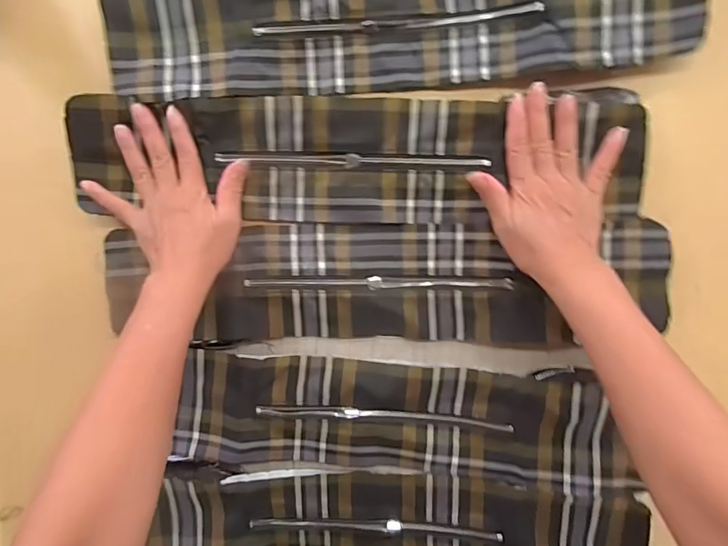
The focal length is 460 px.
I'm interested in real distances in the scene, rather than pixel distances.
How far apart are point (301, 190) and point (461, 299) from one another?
0.194m

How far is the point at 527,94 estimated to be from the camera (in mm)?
413

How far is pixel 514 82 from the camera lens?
428 mm

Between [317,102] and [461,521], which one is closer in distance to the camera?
[317,102]

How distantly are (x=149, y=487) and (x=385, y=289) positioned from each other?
0.261m

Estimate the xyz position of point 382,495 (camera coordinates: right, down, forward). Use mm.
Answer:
(23, 273, 571)

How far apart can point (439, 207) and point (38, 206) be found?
44.9 cm

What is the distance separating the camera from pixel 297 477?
0.492m

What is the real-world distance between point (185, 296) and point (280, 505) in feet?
0.829

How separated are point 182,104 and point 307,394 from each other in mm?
309

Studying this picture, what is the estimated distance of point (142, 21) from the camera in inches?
17.30

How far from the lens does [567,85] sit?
0.421 m

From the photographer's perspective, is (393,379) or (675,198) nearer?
(393,379)

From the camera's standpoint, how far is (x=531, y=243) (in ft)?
1.314

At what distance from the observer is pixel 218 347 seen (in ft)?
1.585

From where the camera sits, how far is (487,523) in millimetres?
479

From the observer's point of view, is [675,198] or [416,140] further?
[675,198]

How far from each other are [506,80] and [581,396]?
310 millimetres

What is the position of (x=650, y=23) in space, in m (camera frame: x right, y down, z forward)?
(0.254, -0.221, 0.410)

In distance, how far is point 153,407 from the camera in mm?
357

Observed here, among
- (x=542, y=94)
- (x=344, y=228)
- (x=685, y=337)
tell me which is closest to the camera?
(x=542, y=94)

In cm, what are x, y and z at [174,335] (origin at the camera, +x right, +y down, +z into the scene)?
(-15.6, 5.1, 38.4)

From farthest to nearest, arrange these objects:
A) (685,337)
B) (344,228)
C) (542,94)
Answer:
(685,337), (344,228), (542,94)
